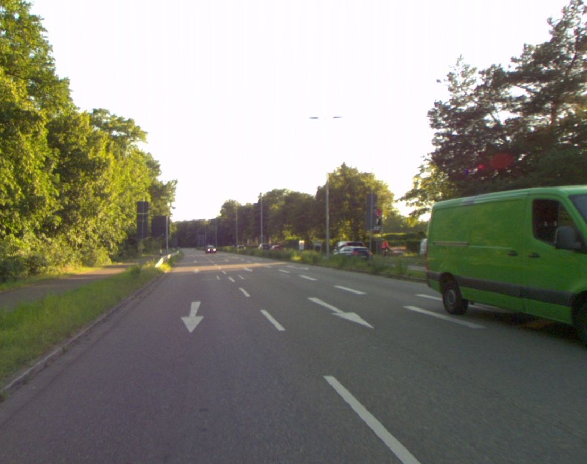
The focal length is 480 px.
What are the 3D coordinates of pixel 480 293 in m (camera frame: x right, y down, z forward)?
(3.20, 1.12, 9.48)

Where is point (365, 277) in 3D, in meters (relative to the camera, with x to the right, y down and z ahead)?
(2.88, 2.05, 22.36)

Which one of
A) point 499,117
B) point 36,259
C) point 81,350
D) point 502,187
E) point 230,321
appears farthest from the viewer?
point 499,117

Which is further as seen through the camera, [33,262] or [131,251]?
[131,251]

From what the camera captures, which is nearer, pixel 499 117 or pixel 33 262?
pixel 33 262

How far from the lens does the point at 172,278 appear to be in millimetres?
23927

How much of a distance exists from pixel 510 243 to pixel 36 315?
29.6 ft

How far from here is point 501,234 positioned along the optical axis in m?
8.95

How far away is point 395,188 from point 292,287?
199 ft

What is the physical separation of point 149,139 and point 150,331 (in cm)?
5067

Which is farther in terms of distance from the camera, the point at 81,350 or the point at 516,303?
the point at 516,303

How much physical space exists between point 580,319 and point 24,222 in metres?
17.7

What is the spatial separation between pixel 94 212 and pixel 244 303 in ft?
53.9

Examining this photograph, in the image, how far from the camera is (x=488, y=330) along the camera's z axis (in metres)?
9.55

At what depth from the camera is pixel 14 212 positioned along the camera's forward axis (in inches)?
676

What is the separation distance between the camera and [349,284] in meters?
19.2

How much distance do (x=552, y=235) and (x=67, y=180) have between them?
23.5m

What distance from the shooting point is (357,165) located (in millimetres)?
74115

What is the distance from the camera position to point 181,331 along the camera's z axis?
30.4 ft

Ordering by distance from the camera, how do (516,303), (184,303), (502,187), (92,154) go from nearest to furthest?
1. (516,303)
2. (184,303)
3. (92,154)
4. (502,187)

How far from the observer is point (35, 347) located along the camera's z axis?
665 centimetres

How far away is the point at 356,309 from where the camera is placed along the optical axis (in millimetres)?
12274

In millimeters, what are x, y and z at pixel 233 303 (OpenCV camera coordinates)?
(-1814, 2029, 13594)
